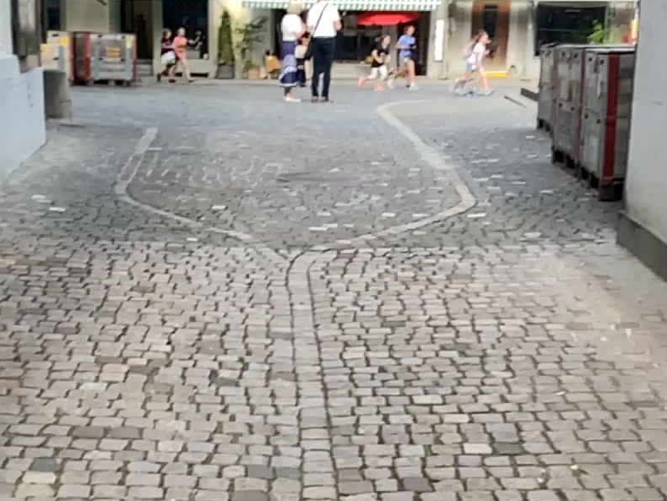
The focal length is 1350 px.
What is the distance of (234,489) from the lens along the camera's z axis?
3717mm

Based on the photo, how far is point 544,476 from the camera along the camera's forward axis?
384cm

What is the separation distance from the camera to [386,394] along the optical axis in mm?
4602

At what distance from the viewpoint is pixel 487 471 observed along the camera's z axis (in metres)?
3.90
